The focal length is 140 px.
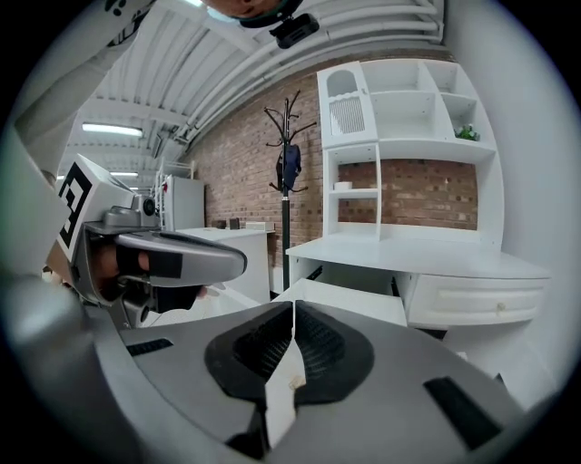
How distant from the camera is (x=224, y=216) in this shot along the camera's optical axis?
1.865 metres

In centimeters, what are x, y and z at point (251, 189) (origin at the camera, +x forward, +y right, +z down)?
(151.3, -48.9, -50.0)

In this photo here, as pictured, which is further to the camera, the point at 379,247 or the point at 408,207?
the point at 408,207

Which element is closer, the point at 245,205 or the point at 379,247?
the point at 379,247

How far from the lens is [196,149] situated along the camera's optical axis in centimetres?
236.2

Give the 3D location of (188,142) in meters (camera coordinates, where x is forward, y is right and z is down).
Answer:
(2.213, -2.261, -1.950)

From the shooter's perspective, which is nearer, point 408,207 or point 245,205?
point 408,207

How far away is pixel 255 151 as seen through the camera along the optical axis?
142.3 centimetres

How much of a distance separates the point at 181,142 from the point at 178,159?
39.56 inches

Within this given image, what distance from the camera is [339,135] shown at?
64.4 centimetres

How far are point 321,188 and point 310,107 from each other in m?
0.818

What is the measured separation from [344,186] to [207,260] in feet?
2.642

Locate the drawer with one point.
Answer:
(350, 299)

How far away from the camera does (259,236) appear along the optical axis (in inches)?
47.65

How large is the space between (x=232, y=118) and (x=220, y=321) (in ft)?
8.268

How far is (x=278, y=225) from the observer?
1.349 meters

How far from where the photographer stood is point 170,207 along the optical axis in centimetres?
165.4

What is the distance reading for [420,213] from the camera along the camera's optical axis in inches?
28.12
